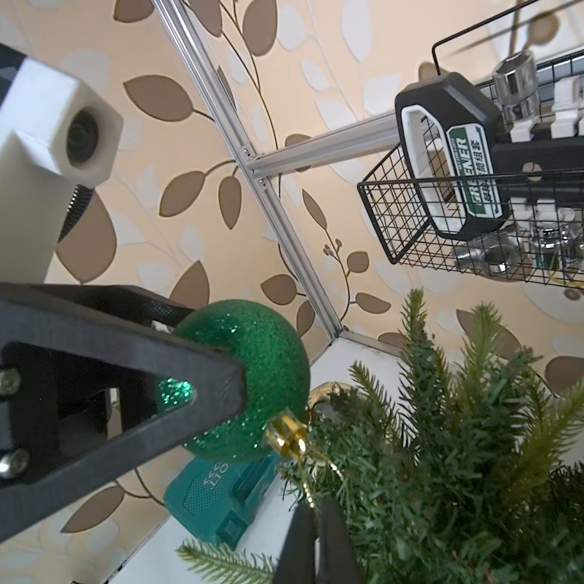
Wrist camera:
The gripper must shift which way to line up with the green bauble, left or right?
Options: left | right
Answer: left
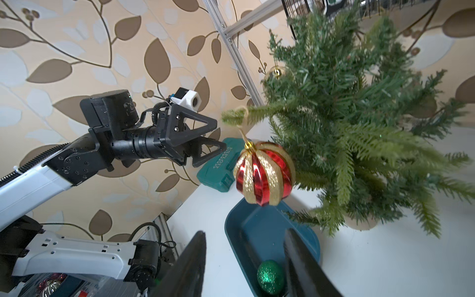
The gripper must shift which way to line up with the green bauble, left or right?
Options: left | right
Answer: right
